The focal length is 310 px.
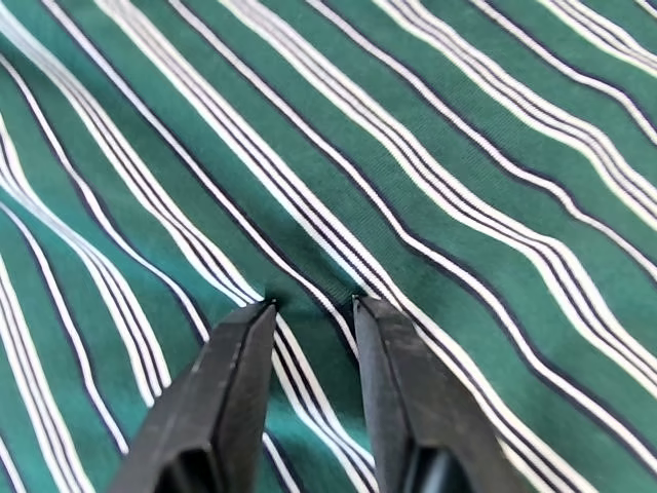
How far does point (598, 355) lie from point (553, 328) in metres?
0.014

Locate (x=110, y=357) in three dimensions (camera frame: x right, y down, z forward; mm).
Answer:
(-70, 29, 101)

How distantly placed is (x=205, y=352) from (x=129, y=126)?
0.324 feet

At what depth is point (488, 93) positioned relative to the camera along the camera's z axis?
0.114 m

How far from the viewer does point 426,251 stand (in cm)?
10.1

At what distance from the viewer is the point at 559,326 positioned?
0.095 metres

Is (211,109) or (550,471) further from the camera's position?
(211,109)

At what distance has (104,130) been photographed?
4.65 inches

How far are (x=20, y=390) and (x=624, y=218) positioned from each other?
205mm

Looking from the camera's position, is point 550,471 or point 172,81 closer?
point 550,471

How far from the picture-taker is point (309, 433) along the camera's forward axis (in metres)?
0.097

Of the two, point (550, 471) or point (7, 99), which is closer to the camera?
point (550, 471)

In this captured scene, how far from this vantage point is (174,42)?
12.0 cm

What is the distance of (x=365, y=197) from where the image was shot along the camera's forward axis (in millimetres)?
108

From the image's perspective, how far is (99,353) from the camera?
0.102 m

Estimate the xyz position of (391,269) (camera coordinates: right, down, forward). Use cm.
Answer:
(2.1, 0.0, 10.1)

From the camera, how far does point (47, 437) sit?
10.1 cm

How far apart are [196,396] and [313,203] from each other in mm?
71

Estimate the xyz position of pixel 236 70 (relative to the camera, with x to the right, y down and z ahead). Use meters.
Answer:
(-0.034, -0.076, 0.119)

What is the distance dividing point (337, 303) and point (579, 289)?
76 mm

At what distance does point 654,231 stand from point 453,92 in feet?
0.261
